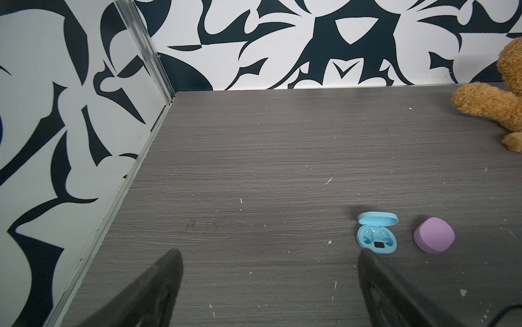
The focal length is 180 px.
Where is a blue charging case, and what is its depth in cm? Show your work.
Location: (376, 237)
Edges: (357, 231), (392, 233)
Apparent size = √((392 - 357)² + (233 - 231)²) = 35 px
Physical size ≈ 5.6 cm
Distance from the camera = focal length · physical size / apparent size = 180 · 5.6 / 35 = 28.8 cm
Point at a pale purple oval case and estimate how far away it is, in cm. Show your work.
Location: (434, 235)
Edges: (421, 249), (447, 223)
Apparent size = √((447 - 421)² + (249 - 223)²) = 37 px
Physical size ≈ 6.0 cm
Distance from the camera = focal length · physical size / apparent size = 180 · 6.0 / 37 = 29.2 cm
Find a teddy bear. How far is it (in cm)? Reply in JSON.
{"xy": [479, 99], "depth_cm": 45.4}
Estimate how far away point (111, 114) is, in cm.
42.4
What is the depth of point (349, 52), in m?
0.56
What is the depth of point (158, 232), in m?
0.33
